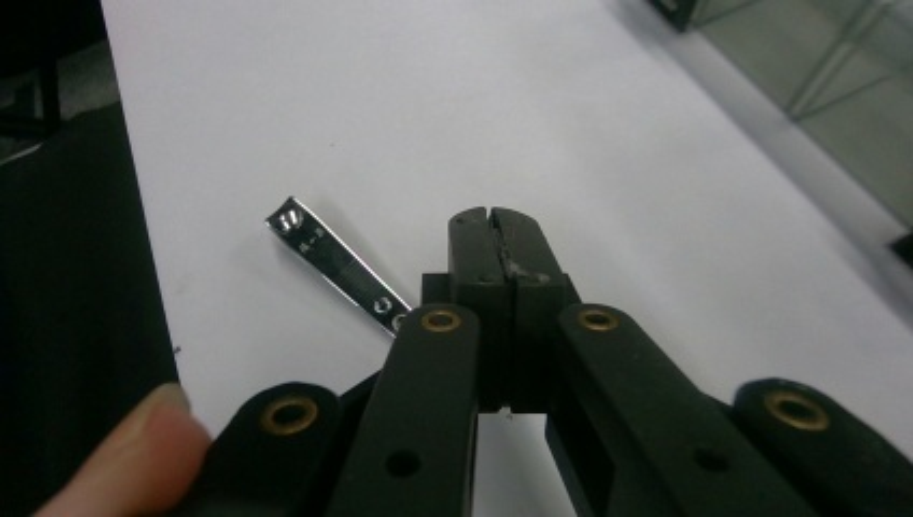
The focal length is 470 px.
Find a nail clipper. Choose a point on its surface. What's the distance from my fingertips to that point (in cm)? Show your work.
Where the fingertips would meet: pixel (492, 294), depth ≈ 11.2 cm
Nail clipper: pixel (339, 266), depth ≈ 13.5 cm
Ahead = object depth - fingertip depth = 13.5 - 11.2 = 2.3 cm
Right of the fingertips ≈ -4.2 cm
Down from the fingertips ≈ -0.6 cm
Straight-line distance = √(ahead² + right² + down²) = √(2.3² + (-4.2)² + (-0.6)²) = 4.8 cm
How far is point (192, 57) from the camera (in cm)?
19.0
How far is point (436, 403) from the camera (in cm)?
5.9
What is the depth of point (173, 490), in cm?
5.1
